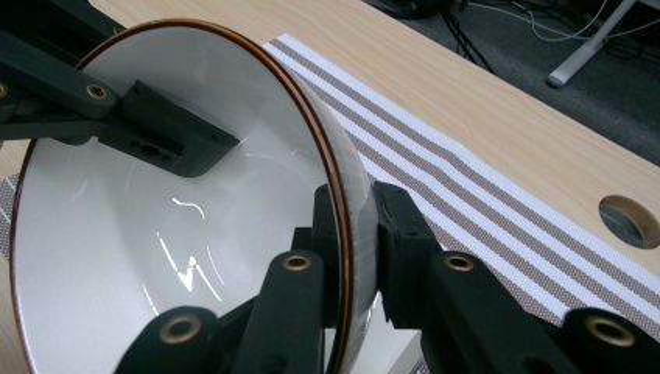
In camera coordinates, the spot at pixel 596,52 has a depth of 60in.
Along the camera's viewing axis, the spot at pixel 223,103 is 5in out.
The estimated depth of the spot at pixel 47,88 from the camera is 4in.
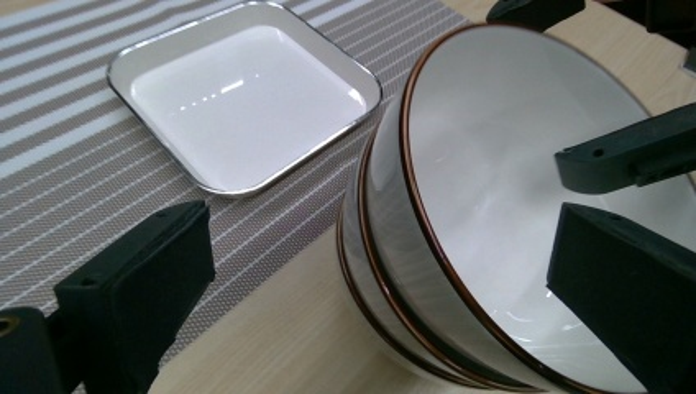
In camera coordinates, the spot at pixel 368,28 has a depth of 13in.
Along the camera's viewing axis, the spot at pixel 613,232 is 3in out.
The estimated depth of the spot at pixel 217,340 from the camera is 7in.
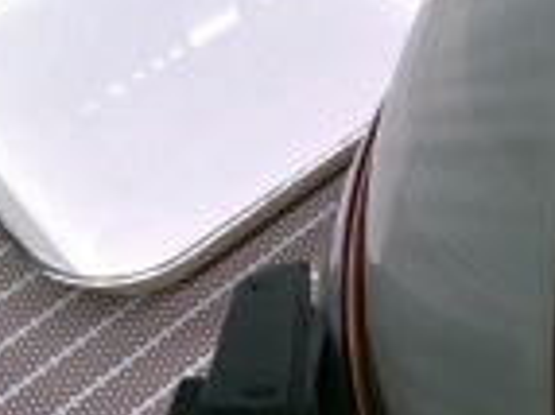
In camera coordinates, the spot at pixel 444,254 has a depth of 3in.
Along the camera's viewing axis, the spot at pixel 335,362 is 3in out.
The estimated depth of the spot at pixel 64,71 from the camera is 11in.
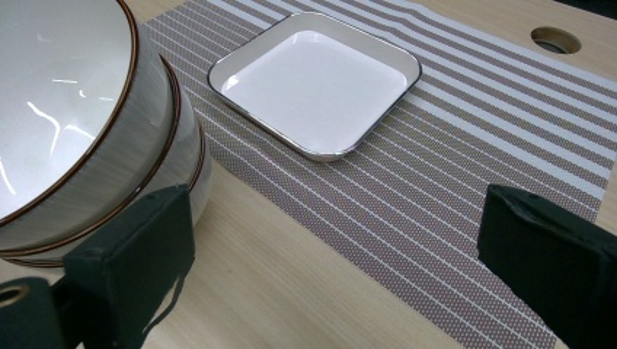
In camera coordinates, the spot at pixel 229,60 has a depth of 11in.
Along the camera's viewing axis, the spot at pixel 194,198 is 7in out.
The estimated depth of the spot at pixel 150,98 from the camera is 5in.
